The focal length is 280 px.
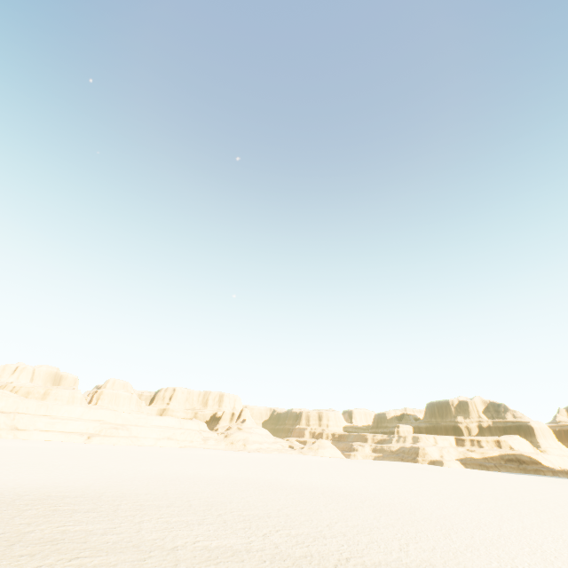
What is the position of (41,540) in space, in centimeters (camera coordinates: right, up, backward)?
(-786, -829, -920)

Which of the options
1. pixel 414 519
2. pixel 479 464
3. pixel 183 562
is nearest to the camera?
pixel 183 562

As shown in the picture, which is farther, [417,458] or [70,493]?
[417,458]

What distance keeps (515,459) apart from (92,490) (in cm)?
9518

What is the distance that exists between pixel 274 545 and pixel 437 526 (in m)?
9.85

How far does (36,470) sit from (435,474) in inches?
2416

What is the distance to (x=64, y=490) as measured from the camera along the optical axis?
16.7m

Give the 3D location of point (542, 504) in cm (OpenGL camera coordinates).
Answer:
(2287, -1950, -2511)

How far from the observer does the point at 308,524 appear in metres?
13.2

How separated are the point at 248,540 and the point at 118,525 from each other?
517 cm

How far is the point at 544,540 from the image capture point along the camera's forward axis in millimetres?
13438

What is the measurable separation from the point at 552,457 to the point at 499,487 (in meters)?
64.4

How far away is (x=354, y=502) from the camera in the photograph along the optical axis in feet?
64.0

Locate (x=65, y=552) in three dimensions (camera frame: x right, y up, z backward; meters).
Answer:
(-6.48, -7.95, -8.41)

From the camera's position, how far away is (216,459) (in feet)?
168

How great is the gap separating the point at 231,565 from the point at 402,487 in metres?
28.8

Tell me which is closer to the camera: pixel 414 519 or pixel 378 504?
pixel 414 519

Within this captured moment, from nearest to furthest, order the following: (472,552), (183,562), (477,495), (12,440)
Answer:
(183,562) → (472,552) → (477,495) → (12,440)

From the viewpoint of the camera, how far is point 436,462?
73188mm

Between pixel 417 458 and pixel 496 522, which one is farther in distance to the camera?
pixel 417 458

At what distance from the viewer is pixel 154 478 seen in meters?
23.6

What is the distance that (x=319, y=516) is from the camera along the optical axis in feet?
48.8

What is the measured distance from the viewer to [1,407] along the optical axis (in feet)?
205
